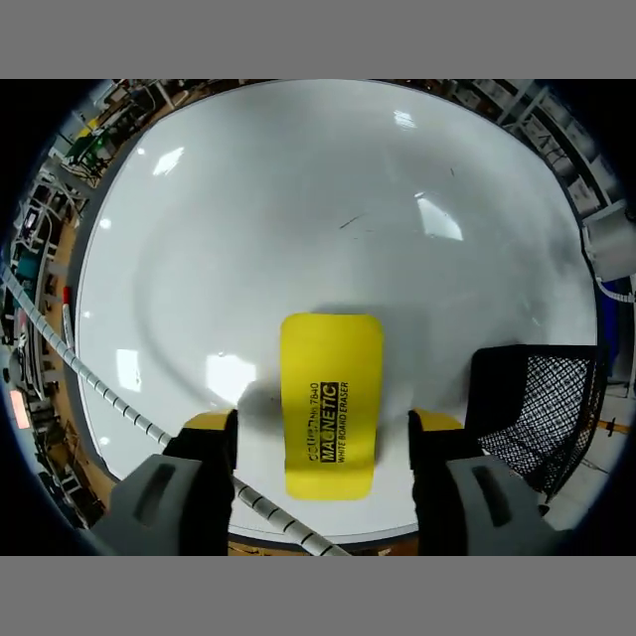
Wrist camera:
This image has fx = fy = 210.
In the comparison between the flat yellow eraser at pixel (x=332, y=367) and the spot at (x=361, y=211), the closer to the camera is the flat yellow eraser at pixel (x=332, y=367).
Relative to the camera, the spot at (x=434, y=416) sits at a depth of 3 inches.
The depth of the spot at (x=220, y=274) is 5 inches.
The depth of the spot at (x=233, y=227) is 5 inches.
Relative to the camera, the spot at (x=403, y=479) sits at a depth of 5 inches.
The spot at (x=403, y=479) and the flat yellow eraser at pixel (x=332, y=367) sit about 5 inches from each other.
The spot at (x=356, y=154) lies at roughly 5 inches from the camera.
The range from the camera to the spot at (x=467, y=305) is 5 inches.
